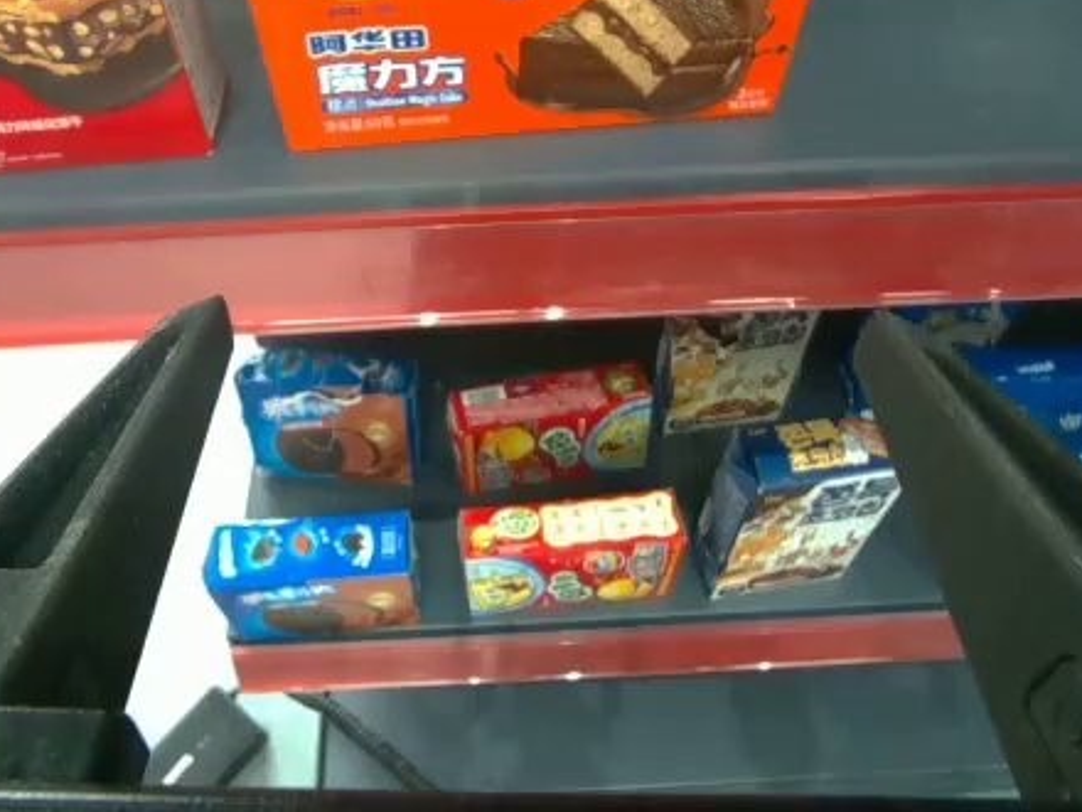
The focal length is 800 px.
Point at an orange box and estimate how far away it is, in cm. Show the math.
Location: (529, 25)
Opposite edges: (261, 38), (795, 38)
Apparent size = 795 - 261 = 534 px
Physical size ≈ 16.9 cm
Depth = focal length · physical size / apparent size = 800 · 16.9 / 534 = 25.3 cm
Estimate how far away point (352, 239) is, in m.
0.261
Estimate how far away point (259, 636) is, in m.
0.567
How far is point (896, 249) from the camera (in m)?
0.274
